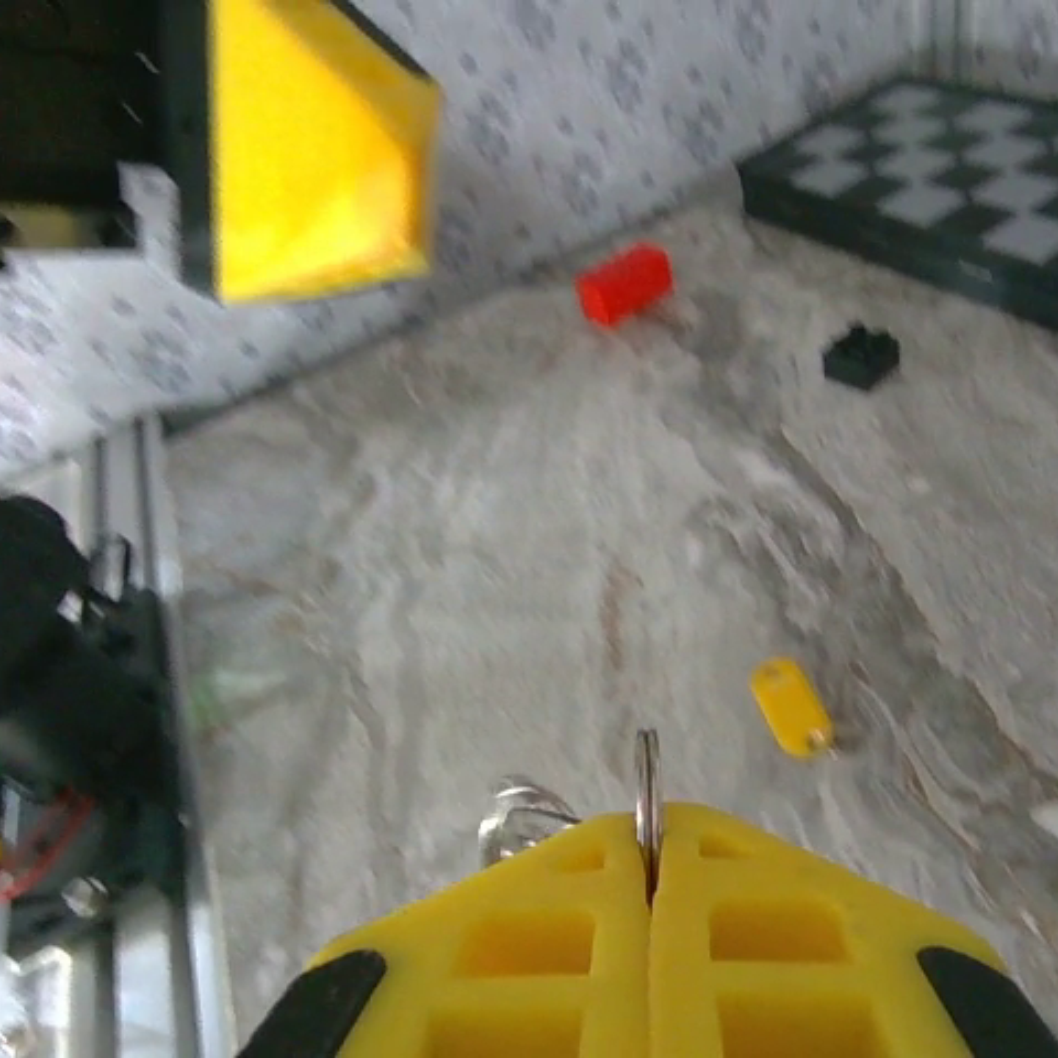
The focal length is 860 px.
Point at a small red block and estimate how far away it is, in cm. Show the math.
Location: (624, 285)
Opposite edges: (582, 309), (669, 261)
Span in the image = sqrt((669 - 582)**2 + (309 - 261)**2) = 99 px
Actual span ~ 6.9 cm
Distance = focal length * actual span / span in the image = 860 * 6.9 / 99 = 59.9 cm
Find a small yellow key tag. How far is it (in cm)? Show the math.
Location: (792, 706)
Opposite edges: (767, 720), (816, 695)
Span in the image = sqrt((816 - 767)**2 + (720 - 695)**2) = 55 px
Actual span ~ 2.2 cm
Distance = focal length * actual span / span in the image = 860 * 2.2 / 55 = 34.4 cm
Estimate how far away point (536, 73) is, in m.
0.632
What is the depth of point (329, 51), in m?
0.132
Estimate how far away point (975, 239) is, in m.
0.495
